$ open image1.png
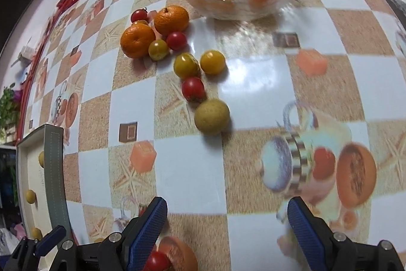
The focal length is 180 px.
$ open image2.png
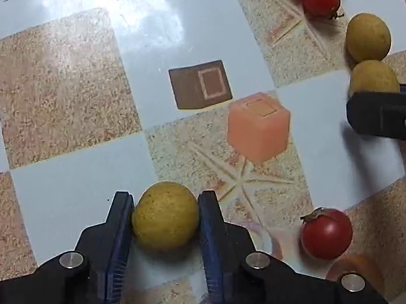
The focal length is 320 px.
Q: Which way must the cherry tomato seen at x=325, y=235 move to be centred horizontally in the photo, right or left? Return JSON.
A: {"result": "left"}
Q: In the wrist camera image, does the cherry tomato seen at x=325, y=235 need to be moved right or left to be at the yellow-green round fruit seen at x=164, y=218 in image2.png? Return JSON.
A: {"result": "left"}
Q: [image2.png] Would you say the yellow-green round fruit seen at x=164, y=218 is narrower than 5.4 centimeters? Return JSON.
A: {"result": true}
